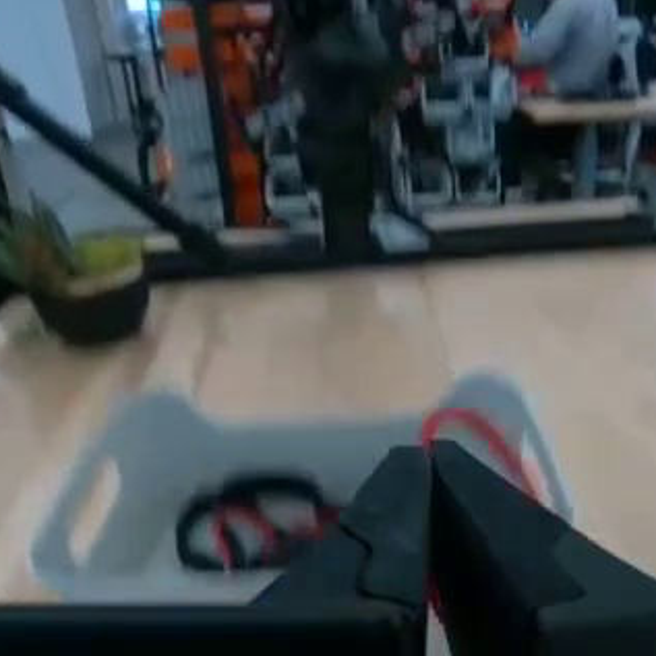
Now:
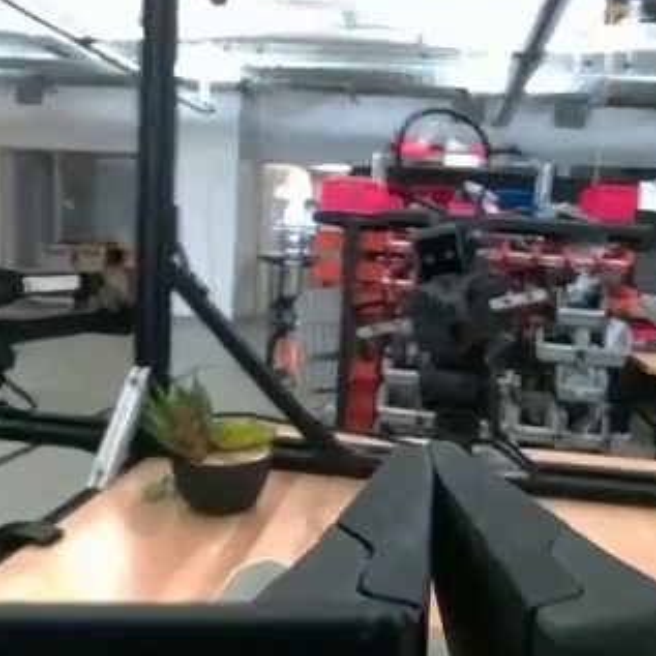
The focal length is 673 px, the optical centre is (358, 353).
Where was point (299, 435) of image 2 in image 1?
[174, 243]
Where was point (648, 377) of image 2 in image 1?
[536, 126]
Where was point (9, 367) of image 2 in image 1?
out of view
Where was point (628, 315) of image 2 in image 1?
[510, 60]
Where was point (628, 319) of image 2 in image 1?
[511, 65]
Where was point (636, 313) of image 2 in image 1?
[517, 57]
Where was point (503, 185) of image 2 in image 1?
out of view
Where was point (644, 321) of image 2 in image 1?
[525, 66]
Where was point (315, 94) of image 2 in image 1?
out of view
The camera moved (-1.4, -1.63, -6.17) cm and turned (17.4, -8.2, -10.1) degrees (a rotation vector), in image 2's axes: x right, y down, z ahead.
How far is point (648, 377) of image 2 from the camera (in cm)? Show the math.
Same point in image 1: (536, 126)
Lens distortion: small
Without the rotation = (536, 126) rotated by (-17.4, 8.2, 10.1) degrees = (653, 375)
Shift in x = 653 - 648 = 5 px, too small to triangulate
Depth by eye ≈ 241.7 cm
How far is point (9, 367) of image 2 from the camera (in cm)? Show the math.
Same point in image 1: out of view, so can't triangulate
Depth by eye ≈ 82.9 cm
